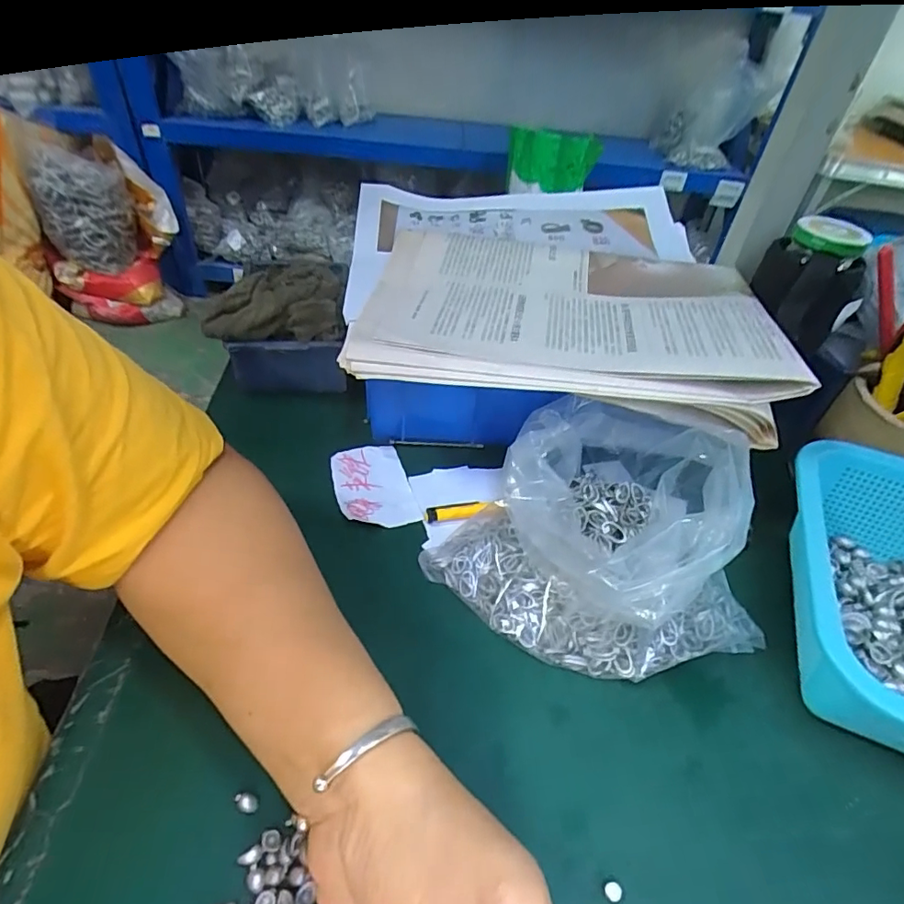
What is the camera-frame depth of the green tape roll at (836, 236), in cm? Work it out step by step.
Edge pixels: (793, 226), (870, 244)
True size across the line of sight ≈ 5.6 cm
Size in pixels = √((870 − 793)² + (244 − 226)²) = 79 px
Focal length ≈ 520 px
Depth = focal length × true size / size in pixels = 520 × 5.6 / 79 = 36.9 cm
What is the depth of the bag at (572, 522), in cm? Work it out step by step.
Edge pixels: (424, 545), (747, 542)
True size across the line of sight ≈ 19.3 cm
Size in pixels = √((747 − 424)² + (545 − 542)²) = 323 px
Depth = focal length × true size / size in pixels = 520 × 19.3 / 323 = 31.1 cm
